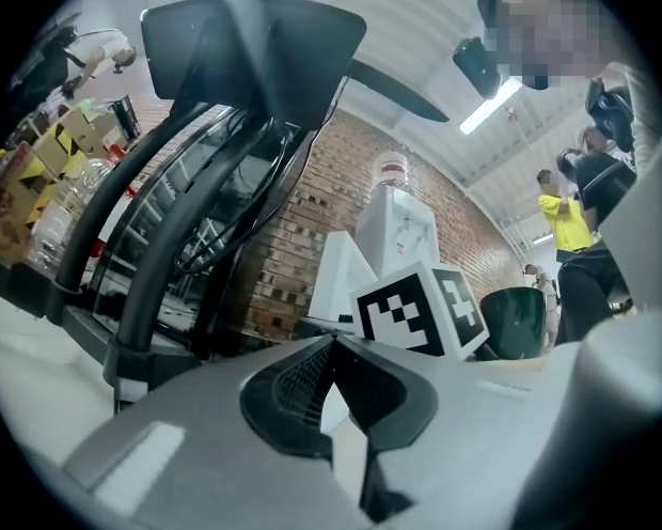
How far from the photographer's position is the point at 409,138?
178.0cm

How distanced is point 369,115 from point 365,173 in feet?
4.154

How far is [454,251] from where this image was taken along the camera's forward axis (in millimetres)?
1363

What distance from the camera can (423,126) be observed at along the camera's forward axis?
1586 mm

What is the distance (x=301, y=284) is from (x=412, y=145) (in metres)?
2.321

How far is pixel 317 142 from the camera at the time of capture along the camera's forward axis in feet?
3.562

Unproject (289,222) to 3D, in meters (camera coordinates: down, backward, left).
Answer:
(-0.226, -0.829, 0.219)

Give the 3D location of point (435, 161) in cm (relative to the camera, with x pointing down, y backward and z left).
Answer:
(-150.0, -186.2, -152.1)

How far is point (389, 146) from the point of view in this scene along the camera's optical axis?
4.828ft

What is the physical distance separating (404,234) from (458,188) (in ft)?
7.794

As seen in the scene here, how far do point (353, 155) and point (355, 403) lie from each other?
151.0 cm

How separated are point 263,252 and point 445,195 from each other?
214.6cm

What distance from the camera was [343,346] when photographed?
0.096m

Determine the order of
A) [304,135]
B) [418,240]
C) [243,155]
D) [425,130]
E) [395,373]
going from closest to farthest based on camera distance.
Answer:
[395,373], [243,155], [304,135], [418,240], [425,130]

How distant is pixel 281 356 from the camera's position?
7.8 cm

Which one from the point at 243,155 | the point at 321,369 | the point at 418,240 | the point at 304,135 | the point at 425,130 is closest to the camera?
the point at 321,369

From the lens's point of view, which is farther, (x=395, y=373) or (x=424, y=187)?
(x=424, y=187)

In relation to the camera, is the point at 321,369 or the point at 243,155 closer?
the point at 321,369

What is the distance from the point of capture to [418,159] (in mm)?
1656

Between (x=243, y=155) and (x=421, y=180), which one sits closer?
(x=243, y=155)

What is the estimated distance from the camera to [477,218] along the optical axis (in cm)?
194.3

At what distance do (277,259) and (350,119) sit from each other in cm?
176.4

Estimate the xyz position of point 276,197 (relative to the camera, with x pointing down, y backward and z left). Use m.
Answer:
(-0.199, -0.438, 0.161)
